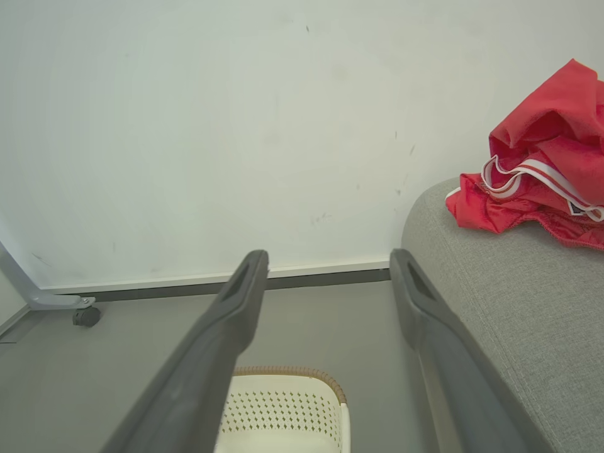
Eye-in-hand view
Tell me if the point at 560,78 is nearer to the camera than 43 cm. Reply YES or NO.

YES.

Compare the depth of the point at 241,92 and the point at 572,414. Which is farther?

The point at 241,92.

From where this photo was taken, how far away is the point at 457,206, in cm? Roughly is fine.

36 cm.

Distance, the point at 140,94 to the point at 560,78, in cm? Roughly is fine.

71 cm.

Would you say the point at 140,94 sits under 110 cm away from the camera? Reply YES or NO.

YES.

